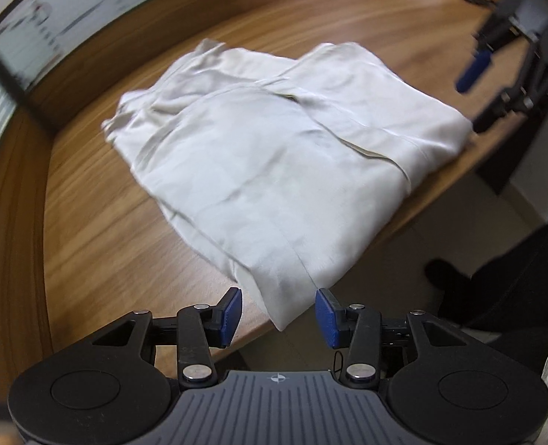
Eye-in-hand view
Prompt: Guess how far the cream-white garment seen at (274,166) is from the lens. [centimeters] Digits only.
Response: 24.2

Prompt: Is the wooden table seen at (107,248) less than 17 centimetres from the camera?
Response: no

Prompt: Give me the range from the camera to the point at (135,402). [centimeters] Digits only.
Response: 4.6

Prompt: In this picture, how far from the camera is the point at (286,69) in centimeters? Digits only.
Response: 31.2

Prompt: The point at (453,97) and the point at (82,55): which of them is farther from the lens?
Response: point at (82,55)

